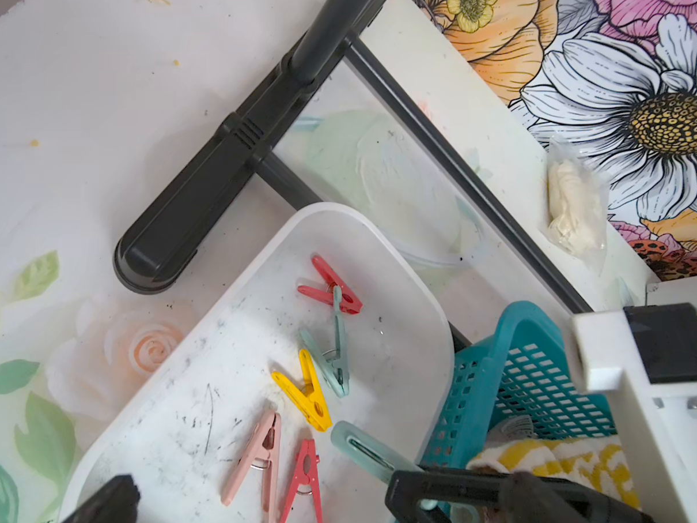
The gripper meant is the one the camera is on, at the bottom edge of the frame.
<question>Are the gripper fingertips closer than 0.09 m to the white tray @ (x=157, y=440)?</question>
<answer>nope</answer>
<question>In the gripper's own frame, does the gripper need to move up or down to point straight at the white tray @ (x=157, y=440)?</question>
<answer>down</answer>
